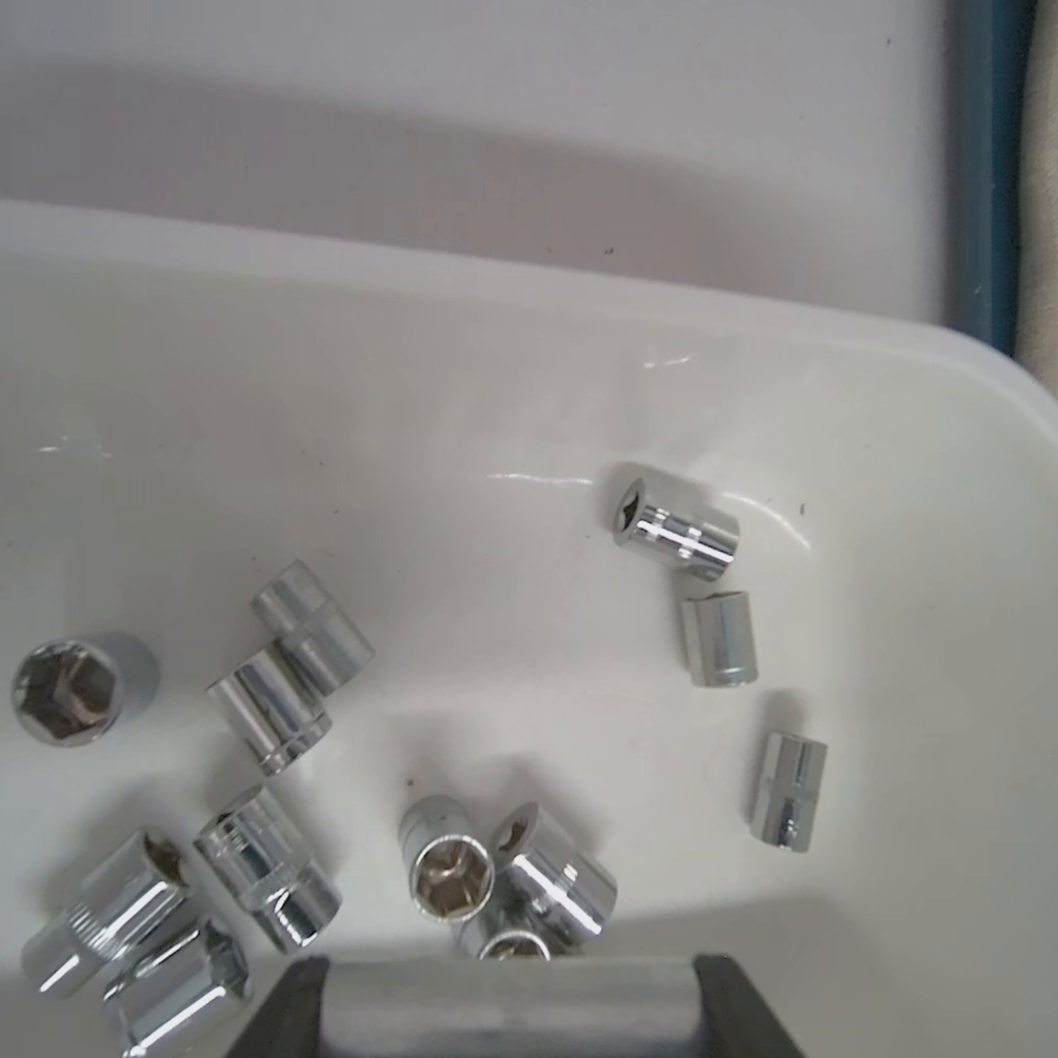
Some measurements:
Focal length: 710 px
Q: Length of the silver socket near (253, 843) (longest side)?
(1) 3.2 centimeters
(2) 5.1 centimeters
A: (1)
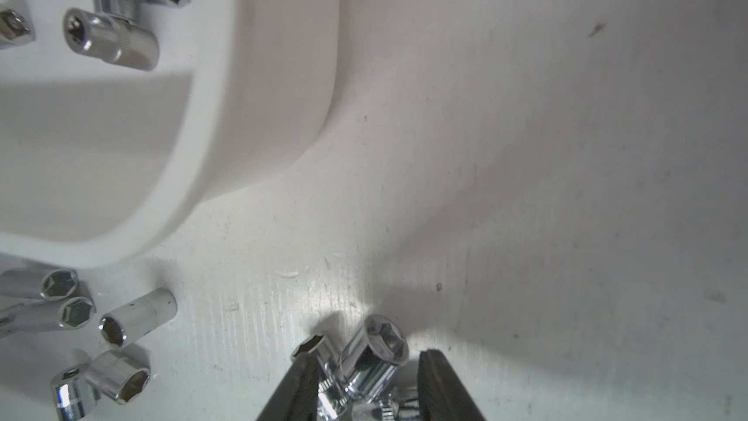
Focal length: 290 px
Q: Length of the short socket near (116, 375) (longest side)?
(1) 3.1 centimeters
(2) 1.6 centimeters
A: (1)
